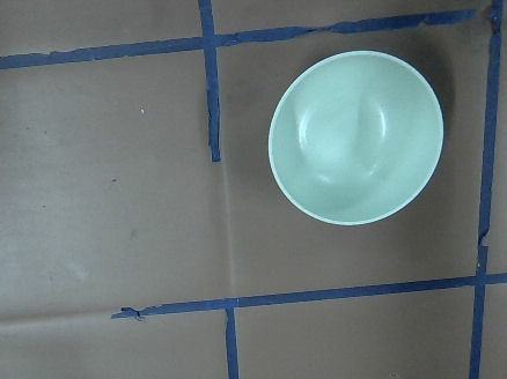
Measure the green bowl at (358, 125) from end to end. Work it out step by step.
Real size: about 13.8 cm
Opposite edges: (355, 51), (355, 224)
Size in the image = 224 - 51 = 173 px
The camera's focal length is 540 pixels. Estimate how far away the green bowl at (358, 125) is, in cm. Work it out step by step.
Depth = focal length * real size / size in the image = 540 * 13.8 / 173 = 43.1 cm
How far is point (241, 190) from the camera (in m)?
0.479
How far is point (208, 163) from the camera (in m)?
0.472
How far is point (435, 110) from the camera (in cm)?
40.9
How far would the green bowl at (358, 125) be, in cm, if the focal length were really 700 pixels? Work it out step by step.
Depth = focal length * real size / size in the image = 700 * 13.8 / 173 = 55.8 cm
